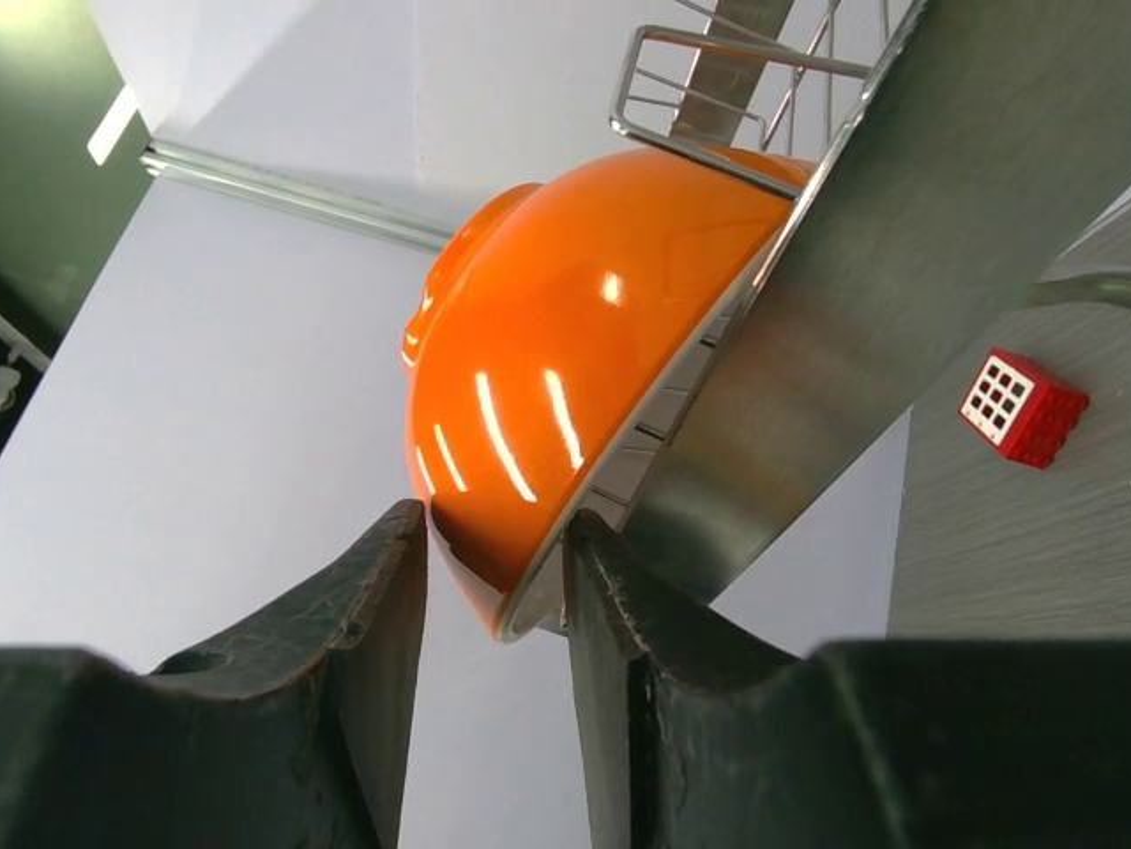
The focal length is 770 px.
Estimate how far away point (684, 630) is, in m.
0.086
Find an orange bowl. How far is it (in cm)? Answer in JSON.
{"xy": [576, 287], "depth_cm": 12.0}
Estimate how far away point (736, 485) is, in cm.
14.2
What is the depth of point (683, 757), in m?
0.049
